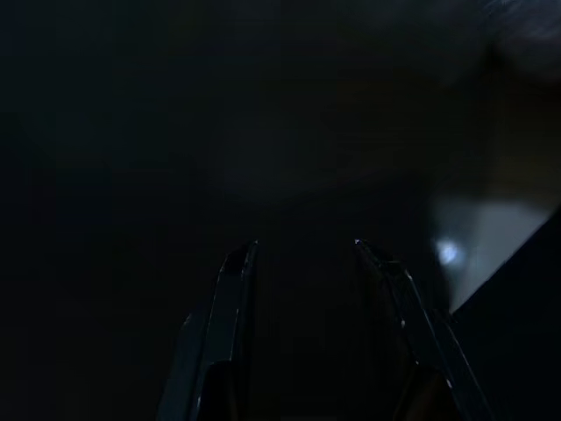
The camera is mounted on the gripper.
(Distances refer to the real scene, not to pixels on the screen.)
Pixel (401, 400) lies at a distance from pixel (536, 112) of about 97 centimeters.
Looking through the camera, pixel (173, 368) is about 7 centimeters away.
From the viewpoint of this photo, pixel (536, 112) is 81 centimeters away.
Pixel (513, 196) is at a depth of 88 centimeters.
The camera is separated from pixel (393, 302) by 8 centimeters.
